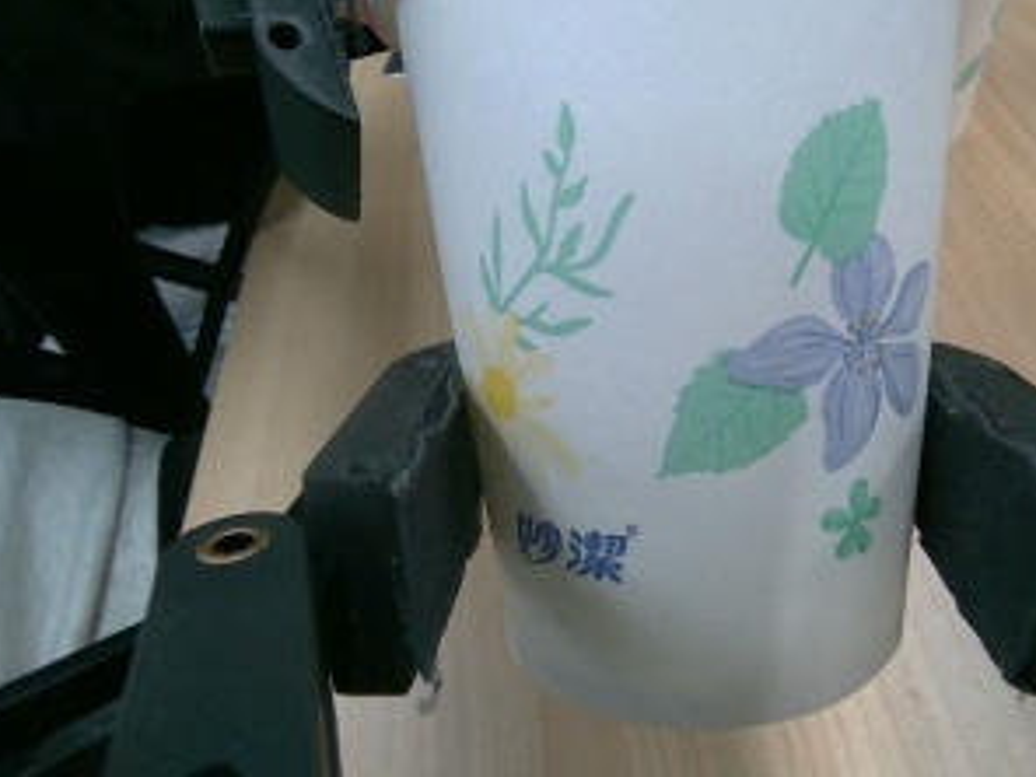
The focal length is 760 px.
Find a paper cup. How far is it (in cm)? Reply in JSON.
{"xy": [677, 89], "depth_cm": 6.5}
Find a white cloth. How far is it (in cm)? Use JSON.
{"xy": [40, 505], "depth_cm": 28.4}
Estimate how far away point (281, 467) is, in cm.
26.6
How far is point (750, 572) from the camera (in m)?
0.080
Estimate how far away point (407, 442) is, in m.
0.073
